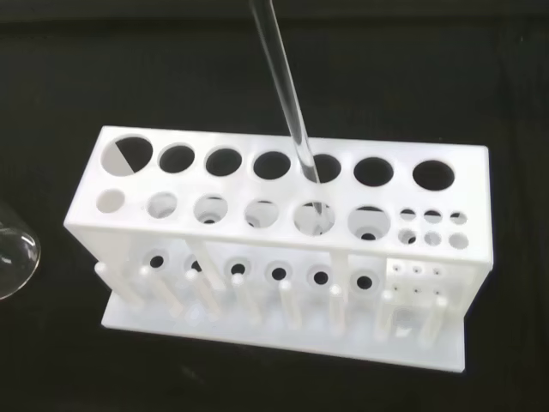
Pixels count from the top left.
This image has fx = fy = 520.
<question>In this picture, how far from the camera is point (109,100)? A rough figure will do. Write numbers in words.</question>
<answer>forty-six centimetres</answer>
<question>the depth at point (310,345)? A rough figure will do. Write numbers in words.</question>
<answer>thirty-two centimetres</answer>
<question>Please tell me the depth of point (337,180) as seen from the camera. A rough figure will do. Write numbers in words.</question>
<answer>twenty-nine centimetres</answer>
